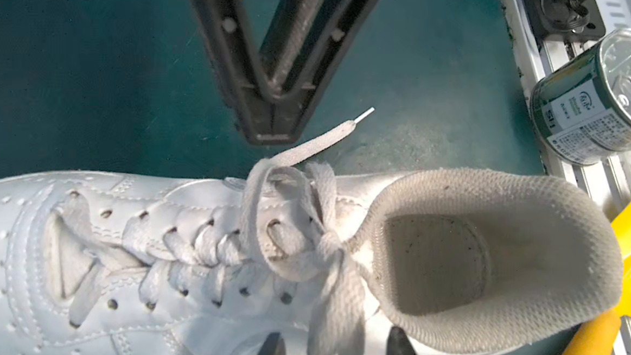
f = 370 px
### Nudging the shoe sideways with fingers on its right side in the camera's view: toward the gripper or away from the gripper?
away from the gripper

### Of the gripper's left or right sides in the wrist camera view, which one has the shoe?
left

